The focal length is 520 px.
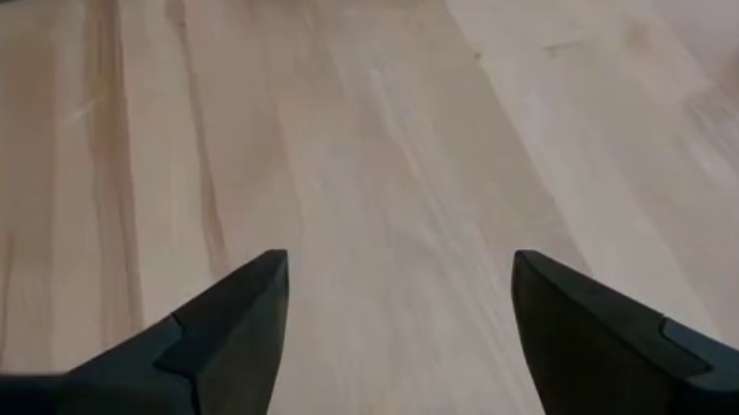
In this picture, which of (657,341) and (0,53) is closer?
(657,341)

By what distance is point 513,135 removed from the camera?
320 mm

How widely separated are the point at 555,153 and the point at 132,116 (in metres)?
0.267

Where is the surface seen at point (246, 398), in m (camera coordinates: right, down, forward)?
(-0.018, 0.028, 0.078)

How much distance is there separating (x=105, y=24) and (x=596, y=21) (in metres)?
0.355

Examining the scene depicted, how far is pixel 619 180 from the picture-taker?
1.007 ft

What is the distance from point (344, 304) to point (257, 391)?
0.624 feet

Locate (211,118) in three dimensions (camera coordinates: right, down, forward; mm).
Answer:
(-102, -57, 326)

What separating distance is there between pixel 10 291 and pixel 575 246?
0.309 metres

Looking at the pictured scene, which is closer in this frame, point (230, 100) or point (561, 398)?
point (561, 398)

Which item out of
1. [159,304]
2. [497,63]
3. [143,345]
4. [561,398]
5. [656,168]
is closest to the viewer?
[143,345]

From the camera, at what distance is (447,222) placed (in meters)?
0.294

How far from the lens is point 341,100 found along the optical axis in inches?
13.11

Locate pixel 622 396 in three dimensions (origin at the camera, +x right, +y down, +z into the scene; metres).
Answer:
(0.034, 0.025, 0.071)

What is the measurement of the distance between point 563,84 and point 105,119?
0.983 feet

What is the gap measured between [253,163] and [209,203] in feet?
0.117

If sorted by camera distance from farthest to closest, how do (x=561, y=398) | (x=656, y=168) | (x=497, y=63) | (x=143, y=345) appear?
(x=497, y=63) > (x=656, y=168) > (x=561, y=398) > (x=143, y=345)

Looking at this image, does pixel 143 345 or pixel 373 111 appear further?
pixel 373 111

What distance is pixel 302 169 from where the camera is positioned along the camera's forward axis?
1.014ft

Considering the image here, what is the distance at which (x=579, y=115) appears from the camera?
32.8 centimetres

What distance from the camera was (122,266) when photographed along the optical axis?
0.920 ft

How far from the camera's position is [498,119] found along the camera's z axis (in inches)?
12.84

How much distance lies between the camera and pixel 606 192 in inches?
11.95
